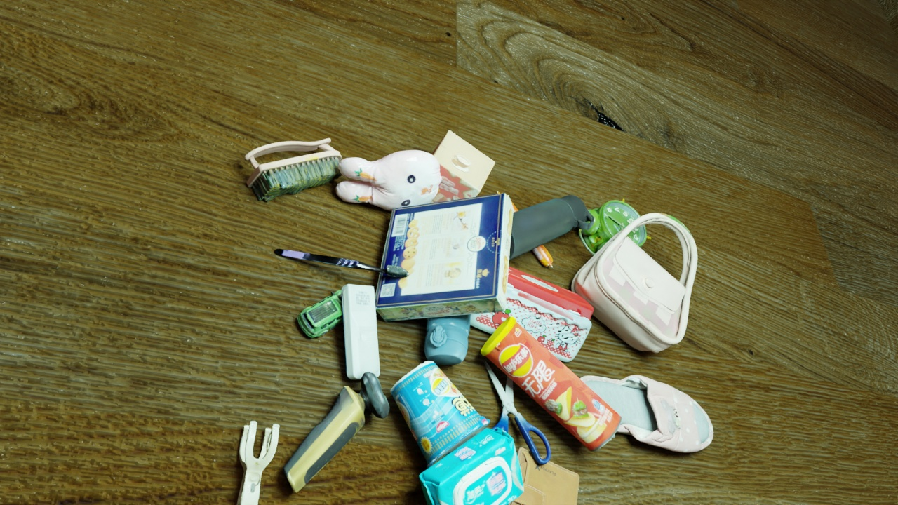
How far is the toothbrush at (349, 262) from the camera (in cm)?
88.6
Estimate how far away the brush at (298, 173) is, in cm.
93.8
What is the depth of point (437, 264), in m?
0.895
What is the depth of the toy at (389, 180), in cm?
97.1
